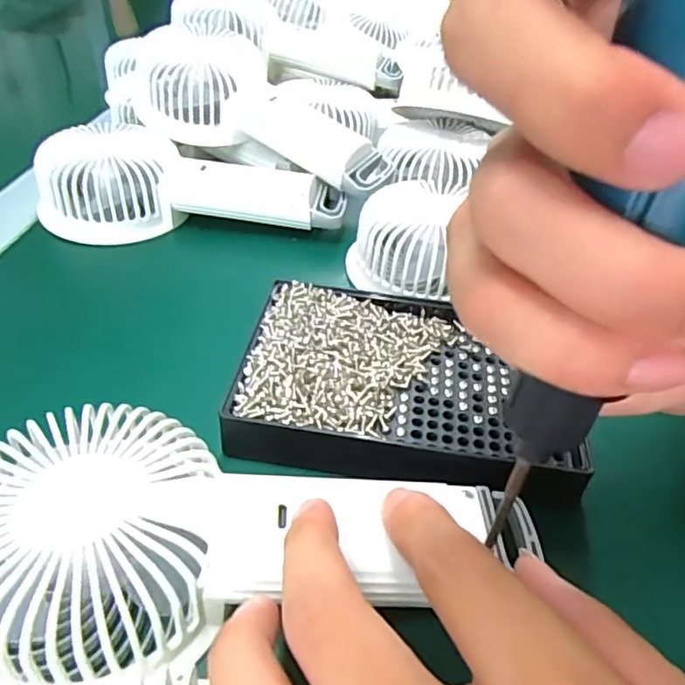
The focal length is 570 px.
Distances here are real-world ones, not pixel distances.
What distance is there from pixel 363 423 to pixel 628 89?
0.517 ft

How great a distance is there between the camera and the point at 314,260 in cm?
34.8

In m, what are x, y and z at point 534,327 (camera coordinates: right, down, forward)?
(0.037, -0.003, 0.111)

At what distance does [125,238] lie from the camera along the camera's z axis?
1.081 ft

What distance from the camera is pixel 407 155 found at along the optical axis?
1.180ft

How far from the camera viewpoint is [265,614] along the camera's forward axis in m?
0.141

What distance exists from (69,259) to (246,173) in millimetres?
114

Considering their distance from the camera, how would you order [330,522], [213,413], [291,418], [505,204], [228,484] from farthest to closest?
[213,413] → [291,418] → [228,484] → [330,522] → [505,204]

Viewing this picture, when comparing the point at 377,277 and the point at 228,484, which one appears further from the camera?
the point at 377,277

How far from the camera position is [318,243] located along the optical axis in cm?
34.5

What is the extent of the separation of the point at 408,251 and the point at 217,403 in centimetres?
14.2

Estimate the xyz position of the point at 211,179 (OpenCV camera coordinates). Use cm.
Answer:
(-7.7, -9.5, 33.4)

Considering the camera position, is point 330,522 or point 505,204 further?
point 330,522

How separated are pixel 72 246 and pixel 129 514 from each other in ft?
0.710

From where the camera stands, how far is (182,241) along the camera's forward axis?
1.116ft

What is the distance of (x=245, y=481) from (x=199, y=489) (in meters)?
0.015

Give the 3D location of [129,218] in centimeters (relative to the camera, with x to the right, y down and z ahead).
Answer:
(-12.2, -7.1, 32.8)

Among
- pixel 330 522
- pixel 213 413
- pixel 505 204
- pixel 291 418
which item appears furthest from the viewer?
pixel 213 413

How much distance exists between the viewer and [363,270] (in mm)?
307

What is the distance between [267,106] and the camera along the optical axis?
35.2 centimetres

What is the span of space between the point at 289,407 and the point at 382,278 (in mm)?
106

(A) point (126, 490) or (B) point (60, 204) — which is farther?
(B) point (60, 204)

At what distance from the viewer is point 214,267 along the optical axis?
345 mm
